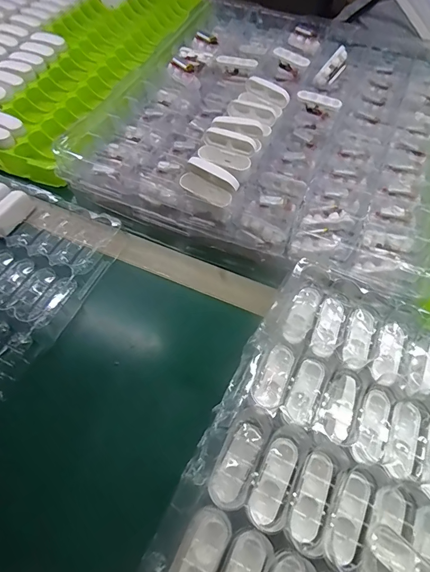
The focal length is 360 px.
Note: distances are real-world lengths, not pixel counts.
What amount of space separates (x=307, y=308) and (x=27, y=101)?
543 millimetres

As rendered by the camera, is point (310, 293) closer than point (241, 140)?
Yes

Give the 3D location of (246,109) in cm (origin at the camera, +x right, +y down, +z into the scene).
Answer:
(4.1, -23.1, 46.7)

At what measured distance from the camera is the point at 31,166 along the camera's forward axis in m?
0.51

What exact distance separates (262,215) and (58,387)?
0.30 meters

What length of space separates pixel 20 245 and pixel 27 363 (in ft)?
0.50

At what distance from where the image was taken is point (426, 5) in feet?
2.35

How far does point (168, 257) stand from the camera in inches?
18.13

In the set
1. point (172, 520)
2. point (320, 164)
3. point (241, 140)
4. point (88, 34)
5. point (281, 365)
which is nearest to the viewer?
point (172, 520)

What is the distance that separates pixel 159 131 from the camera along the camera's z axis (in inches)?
19.51

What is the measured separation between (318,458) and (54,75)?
0.70 metres

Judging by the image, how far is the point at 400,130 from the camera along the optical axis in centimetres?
50.6

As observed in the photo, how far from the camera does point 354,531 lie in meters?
0.28

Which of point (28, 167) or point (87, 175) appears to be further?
point (28, 167)

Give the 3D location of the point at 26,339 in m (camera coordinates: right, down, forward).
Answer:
(-0.194, 0.055, 0.388)

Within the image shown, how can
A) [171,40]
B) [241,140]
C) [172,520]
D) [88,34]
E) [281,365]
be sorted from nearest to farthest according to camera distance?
[172,520], [281,365], [241,140], [171,40], [88,34]

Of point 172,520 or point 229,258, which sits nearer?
point 172,520

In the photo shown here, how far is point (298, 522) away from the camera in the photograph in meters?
0.29

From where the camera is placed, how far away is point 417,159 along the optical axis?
484mm

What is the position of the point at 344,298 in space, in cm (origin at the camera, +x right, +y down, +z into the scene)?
(13.5, 1.3, 37.3)

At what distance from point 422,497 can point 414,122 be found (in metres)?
0.49

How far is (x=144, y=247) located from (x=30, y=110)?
35.0cm

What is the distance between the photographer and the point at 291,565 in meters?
0.27
